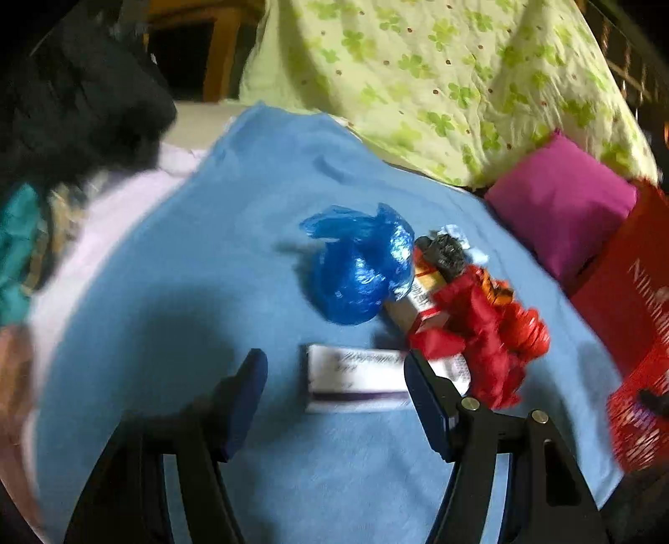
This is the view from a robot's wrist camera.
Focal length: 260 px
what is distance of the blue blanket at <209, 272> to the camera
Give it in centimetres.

Looks like 21.7 centimeters.

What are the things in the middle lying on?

They are lying on a blue cloth.

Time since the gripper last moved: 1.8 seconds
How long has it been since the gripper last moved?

1.8 seconds

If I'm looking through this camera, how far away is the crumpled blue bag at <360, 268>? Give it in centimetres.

Estimated at 17.6 centimeters.

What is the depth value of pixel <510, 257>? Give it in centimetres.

I'd say 38.2 centimeters.

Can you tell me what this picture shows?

Two black gripper fingers reach toward a small pile of crumpled wrappers and boxes on blue fabric, with a patterned pale green cloth and a purple cushion behind.

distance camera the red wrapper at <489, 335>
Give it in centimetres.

Roughly 17.1 centimeters from the viewpoint.

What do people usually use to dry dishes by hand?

A tea towel

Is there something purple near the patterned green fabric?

Yes, a purple cushion.

